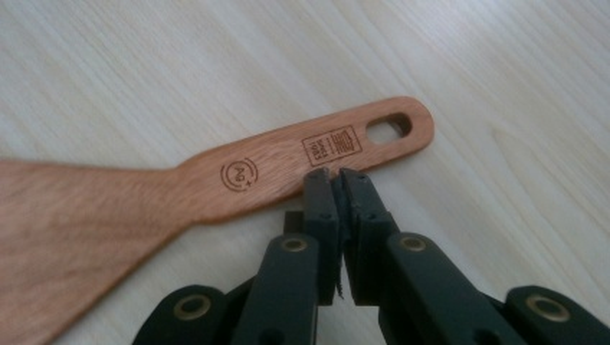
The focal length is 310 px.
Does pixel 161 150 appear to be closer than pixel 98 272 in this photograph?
No

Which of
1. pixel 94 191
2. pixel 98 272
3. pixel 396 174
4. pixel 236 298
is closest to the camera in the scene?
pixel 236 298

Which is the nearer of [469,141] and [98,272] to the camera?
[98,272]

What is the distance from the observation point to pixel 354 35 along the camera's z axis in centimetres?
13.8

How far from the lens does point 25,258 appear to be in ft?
0.311

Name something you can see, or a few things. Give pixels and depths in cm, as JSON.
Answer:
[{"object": "wooden spatula", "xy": [180, 194], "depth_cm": 11.1}]

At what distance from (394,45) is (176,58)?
0.309 feet

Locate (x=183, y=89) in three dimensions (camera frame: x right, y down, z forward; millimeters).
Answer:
(-45, -32, 117)

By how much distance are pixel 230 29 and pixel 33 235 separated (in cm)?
10.0

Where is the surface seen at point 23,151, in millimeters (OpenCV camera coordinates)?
(-93, -7, 103)

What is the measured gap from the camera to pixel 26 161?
10.3cm

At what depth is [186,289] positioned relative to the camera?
0.203 ft

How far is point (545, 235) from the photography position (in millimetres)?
139

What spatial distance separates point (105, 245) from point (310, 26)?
0.111 m

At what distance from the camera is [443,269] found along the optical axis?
0.063 meters

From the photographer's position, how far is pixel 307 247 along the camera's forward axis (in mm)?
70

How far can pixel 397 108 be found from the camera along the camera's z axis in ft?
0.440

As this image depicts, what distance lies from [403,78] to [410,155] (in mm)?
35
